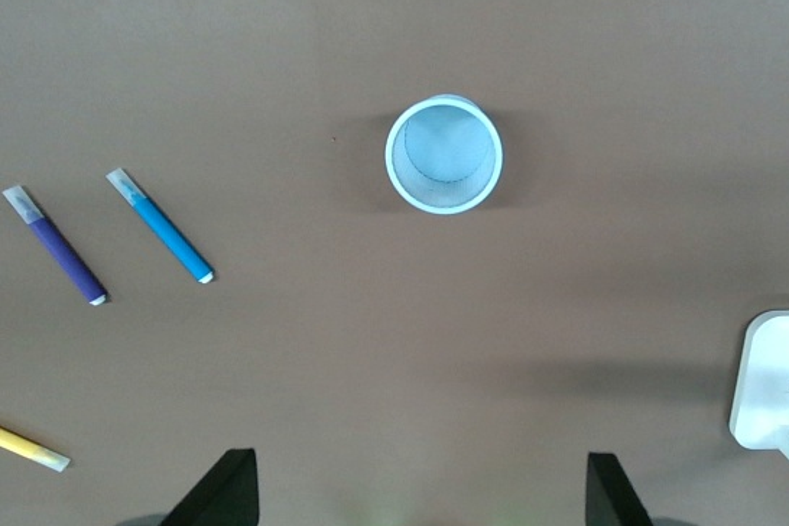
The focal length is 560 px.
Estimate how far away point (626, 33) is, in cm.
49.0
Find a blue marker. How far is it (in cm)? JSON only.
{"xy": [126, 187], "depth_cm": 52.9}
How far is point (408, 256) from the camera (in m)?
0.561
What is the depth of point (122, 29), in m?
0.485
